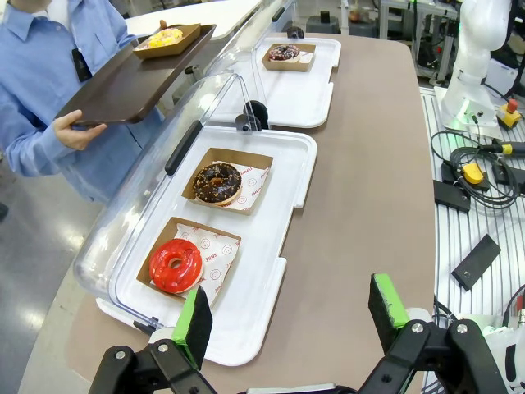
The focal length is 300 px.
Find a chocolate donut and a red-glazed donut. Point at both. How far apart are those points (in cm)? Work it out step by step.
Chocolate donut: pixel (217, 182), depth: about 55.1 cm
Red-glazed donut: pixel (177, 279), depth: about 44.0 cm
Gap in the image plane: about 16.4 cm
Depth gap = 55.1 - 44.0 = 11.1 cm
Straight-line distance = sqrt(gap in the image plane^2 + depth gap^2) = sqrt(16.4^2 + 11.1^2) = 19.8 cm
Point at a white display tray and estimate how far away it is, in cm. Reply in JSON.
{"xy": [244, 301], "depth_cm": 43.6}
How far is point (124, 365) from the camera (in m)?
0.079
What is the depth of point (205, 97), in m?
0.441
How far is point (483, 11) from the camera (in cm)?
49.6
